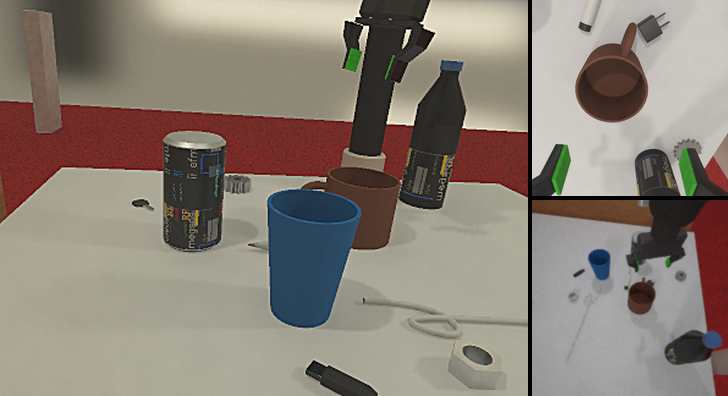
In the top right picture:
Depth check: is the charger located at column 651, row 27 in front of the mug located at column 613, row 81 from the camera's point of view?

Yes

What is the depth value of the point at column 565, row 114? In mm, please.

Around 334 millimetres.

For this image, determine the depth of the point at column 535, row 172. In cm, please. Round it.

39 centimetres, roughly.

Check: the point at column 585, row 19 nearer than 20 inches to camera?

Yes

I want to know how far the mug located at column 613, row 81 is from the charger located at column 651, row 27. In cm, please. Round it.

Just about 10 centimetres.

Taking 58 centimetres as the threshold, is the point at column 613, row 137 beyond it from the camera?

No

